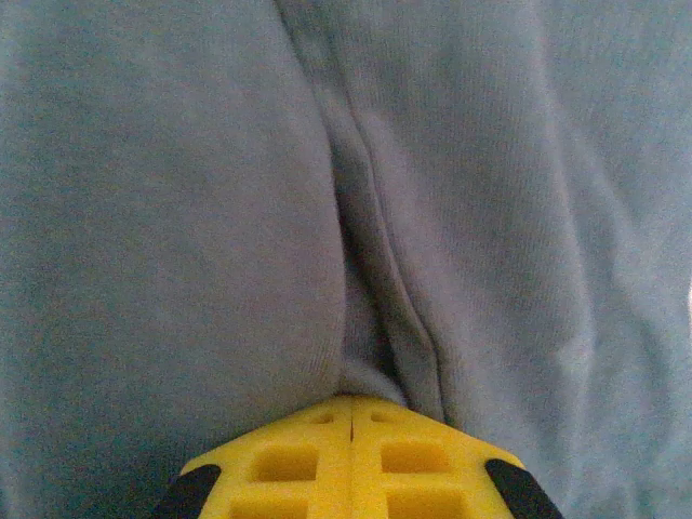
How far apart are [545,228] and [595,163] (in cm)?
2.6

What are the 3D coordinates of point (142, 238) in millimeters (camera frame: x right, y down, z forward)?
(-35, -3, 72)

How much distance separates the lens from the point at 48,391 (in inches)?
2.77

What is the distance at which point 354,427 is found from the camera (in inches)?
2.94

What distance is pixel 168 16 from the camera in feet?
0.23

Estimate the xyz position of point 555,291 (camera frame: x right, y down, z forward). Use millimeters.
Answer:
(47, 7, 96)

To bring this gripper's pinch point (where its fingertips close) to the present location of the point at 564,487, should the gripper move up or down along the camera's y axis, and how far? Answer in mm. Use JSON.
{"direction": "down", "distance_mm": 24}

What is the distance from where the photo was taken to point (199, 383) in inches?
3.00

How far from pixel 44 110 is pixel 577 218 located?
111mm

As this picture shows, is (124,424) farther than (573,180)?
No

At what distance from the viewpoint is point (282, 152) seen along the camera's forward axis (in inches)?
3.01

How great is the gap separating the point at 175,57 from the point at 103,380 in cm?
5.6

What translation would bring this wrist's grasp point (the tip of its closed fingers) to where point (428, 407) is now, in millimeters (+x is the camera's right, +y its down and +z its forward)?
(16, -3, -3)

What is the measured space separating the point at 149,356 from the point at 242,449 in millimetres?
23

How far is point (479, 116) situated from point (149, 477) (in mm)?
93

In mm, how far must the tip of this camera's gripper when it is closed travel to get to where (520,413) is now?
41

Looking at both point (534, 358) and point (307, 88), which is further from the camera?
point (534, 358)

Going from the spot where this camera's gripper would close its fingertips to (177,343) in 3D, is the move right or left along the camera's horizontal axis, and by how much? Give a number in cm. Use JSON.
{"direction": "left", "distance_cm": 3.1}

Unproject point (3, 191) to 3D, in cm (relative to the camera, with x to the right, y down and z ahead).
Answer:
(-5.4, -1.1, 6.7)

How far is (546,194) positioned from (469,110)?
0.03 m

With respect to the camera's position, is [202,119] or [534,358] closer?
[202,119]

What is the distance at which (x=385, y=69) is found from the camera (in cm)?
8.1

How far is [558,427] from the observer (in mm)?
104

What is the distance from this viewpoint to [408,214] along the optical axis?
0.283 ft

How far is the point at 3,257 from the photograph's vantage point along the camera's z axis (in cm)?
6.8
